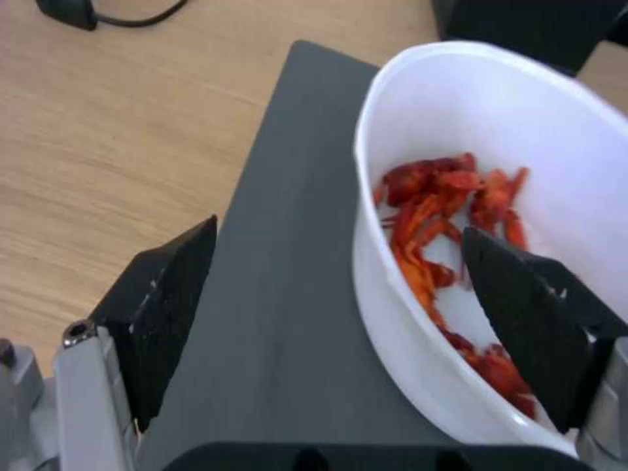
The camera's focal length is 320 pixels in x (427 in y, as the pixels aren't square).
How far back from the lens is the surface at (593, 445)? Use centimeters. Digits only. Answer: 7.6
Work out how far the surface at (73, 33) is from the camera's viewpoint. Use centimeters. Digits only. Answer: 36.2
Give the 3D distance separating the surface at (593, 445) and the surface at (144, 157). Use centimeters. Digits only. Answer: 32.8
